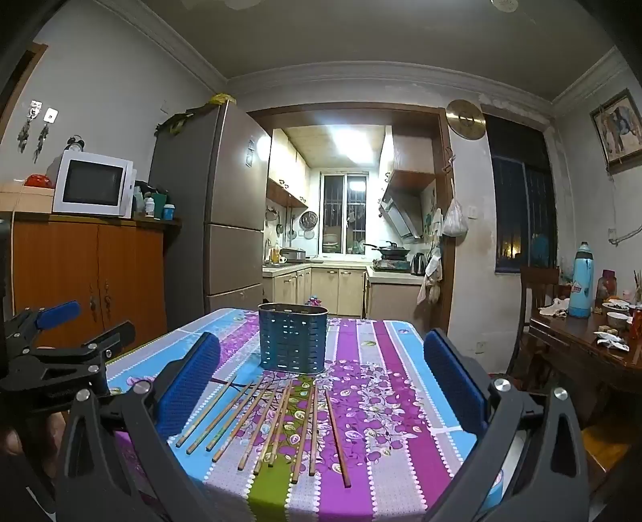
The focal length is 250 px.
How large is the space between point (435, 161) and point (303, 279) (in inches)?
79.64

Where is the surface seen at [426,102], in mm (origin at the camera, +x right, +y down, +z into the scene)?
(812, -1271, 1478)

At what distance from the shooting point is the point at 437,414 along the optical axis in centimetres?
33.5

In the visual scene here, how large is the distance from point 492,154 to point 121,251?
97.61 inches

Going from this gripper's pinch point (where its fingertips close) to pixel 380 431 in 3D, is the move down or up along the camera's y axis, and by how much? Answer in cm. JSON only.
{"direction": "down", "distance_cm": 21.8}

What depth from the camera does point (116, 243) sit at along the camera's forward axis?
2.480ft

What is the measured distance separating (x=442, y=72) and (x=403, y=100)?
1.660ft

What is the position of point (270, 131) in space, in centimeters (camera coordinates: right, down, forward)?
(-50.3, -129.5, 209.0)

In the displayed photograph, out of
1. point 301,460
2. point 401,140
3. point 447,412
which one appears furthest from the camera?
point 401,140

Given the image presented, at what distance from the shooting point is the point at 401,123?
5.626 ft

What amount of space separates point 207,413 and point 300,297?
2.59 meters

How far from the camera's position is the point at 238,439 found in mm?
276

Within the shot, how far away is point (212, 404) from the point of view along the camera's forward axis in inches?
13.68

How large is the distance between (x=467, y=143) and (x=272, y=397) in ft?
6.46

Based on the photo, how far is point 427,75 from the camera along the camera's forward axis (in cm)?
141.3

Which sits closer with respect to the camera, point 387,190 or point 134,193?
point 134,193

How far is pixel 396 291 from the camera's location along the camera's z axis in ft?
6.12

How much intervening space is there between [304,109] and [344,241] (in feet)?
8.26

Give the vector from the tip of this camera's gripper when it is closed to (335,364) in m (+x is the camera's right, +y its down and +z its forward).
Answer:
(0.029, 0.197, 0.423)

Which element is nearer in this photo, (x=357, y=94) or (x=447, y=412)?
(x=447, y=412)

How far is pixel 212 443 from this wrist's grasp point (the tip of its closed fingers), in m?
0.29

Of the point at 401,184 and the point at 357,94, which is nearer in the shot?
the point at 357,94

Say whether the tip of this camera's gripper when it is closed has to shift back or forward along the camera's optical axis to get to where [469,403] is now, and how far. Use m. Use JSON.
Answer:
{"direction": "back", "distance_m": 0.062}

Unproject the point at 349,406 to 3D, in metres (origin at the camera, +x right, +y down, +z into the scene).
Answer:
(0.048, 0.249, 0.385)

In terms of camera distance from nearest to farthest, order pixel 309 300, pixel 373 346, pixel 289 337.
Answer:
pixel 289 337 < pixel 373 346 < pixel 309 300

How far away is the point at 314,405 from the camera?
380mm

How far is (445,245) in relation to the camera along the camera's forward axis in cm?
158.2
